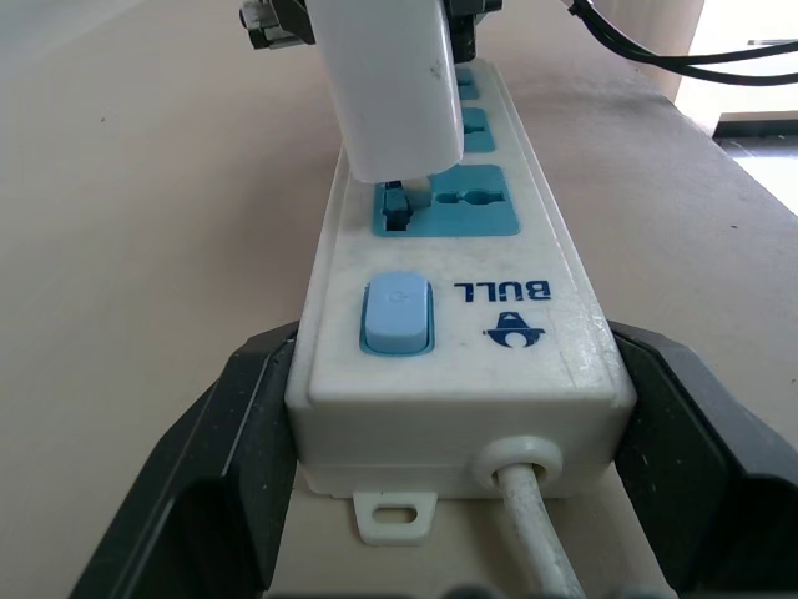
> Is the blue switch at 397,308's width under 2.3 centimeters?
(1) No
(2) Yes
(2) Yes
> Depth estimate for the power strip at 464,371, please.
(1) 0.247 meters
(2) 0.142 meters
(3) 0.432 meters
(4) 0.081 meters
(4) 0.081 meters
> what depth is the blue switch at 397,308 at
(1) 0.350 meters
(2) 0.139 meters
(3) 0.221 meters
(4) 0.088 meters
(4) 0.088 meters
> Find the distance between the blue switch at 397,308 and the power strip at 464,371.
0.017 meters.
